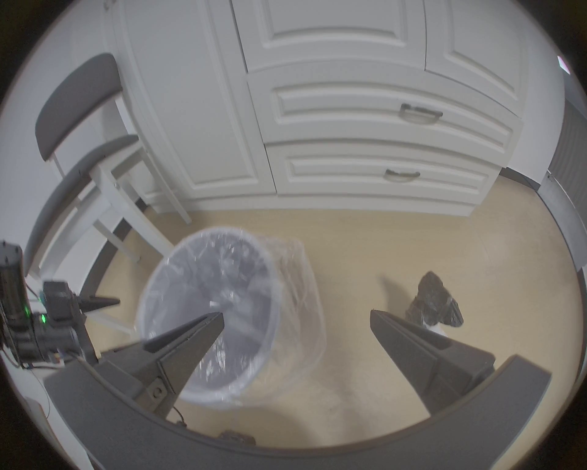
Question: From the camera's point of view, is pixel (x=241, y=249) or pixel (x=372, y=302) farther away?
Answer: Pixel (x=372, y=302)

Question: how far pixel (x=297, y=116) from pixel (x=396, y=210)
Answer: 46.1 cm

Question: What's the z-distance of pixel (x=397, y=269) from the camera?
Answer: 39.3 cm

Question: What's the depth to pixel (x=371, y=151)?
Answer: 36.6 cm

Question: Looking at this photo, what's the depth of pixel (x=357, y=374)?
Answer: 25.9 cm

